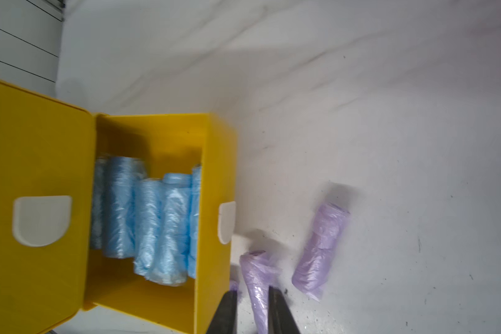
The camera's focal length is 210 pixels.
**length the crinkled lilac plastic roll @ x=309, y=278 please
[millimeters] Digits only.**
104

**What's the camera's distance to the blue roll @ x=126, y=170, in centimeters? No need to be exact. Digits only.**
24

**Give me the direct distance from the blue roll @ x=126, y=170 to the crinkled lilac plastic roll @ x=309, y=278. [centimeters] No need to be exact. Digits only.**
24

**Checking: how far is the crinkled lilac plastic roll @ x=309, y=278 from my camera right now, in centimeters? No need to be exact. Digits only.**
25

